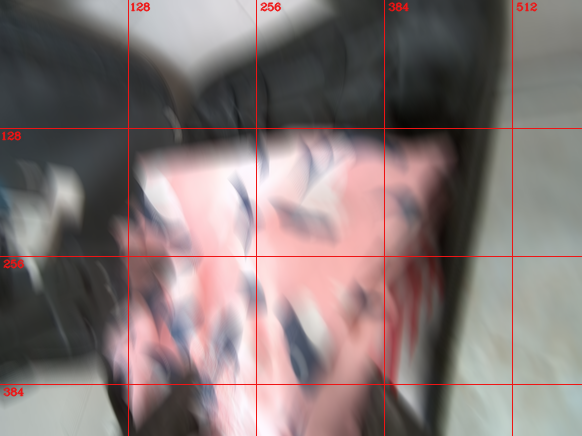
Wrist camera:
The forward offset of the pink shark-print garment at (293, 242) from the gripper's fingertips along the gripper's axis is six centimetres.
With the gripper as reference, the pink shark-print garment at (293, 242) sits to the right.
